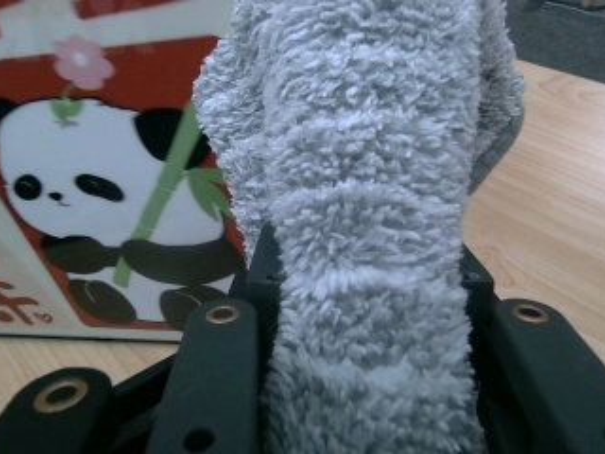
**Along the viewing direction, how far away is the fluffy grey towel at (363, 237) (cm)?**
6.8cm

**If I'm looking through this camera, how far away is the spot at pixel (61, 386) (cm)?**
6.0cm

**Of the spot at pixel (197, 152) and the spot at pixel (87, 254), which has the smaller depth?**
the spot at pixel (197, 152)

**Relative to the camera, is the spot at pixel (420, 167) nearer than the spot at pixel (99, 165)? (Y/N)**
Y

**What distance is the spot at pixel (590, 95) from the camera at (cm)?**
29.7cm

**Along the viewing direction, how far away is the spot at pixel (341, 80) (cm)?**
6.8cm

